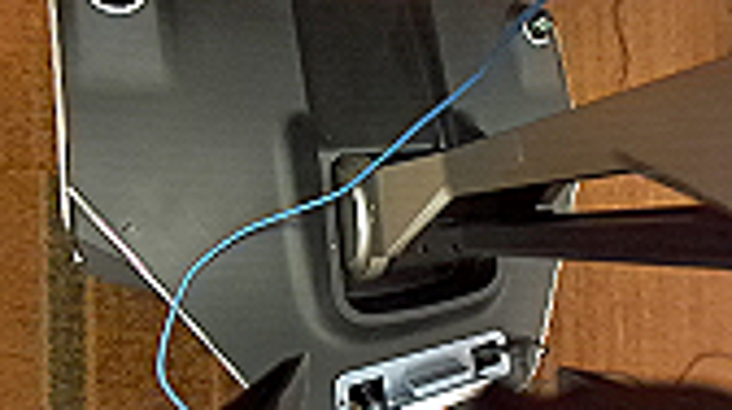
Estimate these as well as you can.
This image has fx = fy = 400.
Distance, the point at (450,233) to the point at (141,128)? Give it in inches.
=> around 11.4 inches
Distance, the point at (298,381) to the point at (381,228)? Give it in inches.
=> around 8.4 inches
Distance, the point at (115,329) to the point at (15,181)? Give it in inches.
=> around 10.0 inches
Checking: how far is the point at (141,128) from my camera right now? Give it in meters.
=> around 0.360 meters
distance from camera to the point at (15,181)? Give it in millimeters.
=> around 554 millimeters
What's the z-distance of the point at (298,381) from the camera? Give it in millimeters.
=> around 113 millimeters
